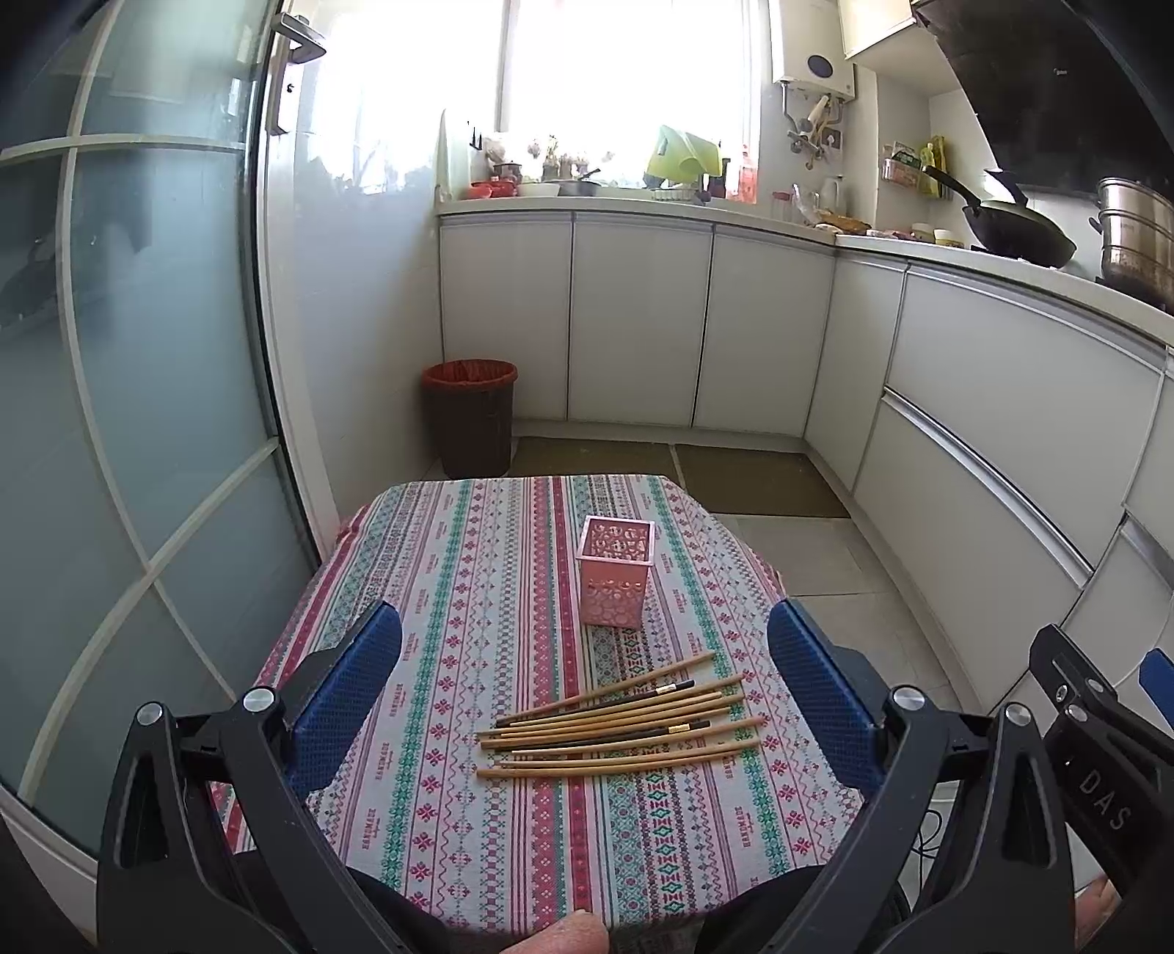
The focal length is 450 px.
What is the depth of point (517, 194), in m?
1.269
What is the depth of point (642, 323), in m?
1.282
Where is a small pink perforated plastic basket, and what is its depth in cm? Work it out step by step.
Location: (601, 594)
Opposite edges: (607, 625), (618, 518)
Span in pixels = √((618 − 607)² + (625 − 518)²) = 108 px
Physical span ≈ 12.1 cm
Distance from the camera = focal length × physical span / span in pixels = 450 × 12.1 / 108 = 50.4 cm
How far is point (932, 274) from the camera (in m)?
0.692
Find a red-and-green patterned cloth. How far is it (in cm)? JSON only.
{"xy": [475, 561], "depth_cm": 58.2}
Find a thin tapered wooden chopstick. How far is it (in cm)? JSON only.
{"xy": [654, 674], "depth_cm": 43.2}
